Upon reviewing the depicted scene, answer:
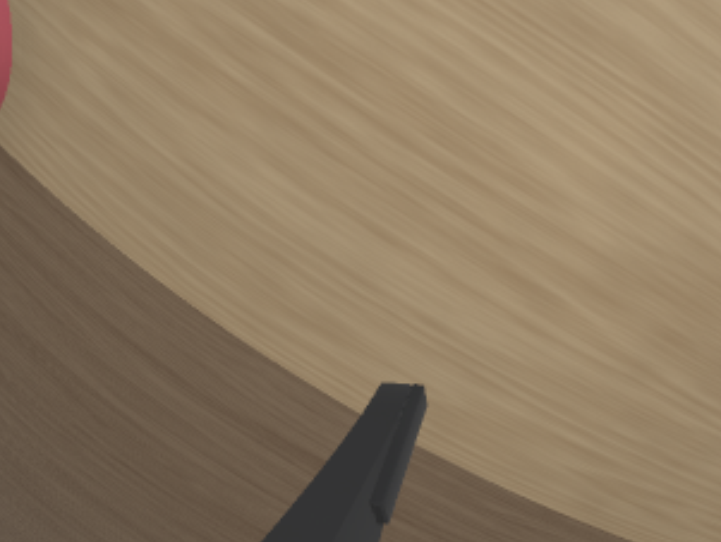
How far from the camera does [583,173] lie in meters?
0.17

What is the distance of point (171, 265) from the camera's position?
248mm

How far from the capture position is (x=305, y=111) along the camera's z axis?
0.644ft

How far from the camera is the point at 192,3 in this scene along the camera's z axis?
0.19m

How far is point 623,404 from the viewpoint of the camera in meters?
0.21

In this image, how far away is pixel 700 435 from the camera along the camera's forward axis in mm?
209

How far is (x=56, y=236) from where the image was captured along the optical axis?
1456 millimetres
